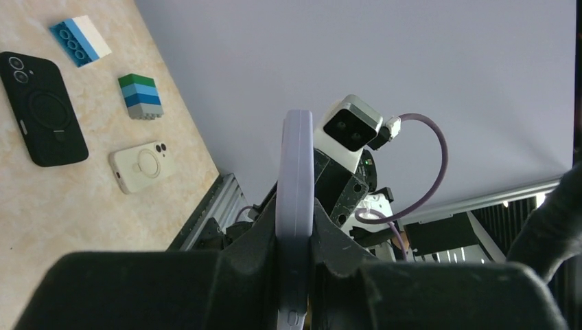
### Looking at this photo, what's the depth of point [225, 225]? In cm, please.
78.7

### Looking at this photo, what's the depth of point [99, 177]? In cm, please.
46.3

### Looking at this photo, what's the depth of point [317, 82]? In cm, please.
77.8

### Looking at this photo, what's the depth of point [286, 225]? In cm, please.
9.5

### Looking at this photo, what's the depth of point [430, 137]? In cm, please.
81.6

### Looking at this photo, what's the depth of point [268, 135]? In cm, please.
85.5

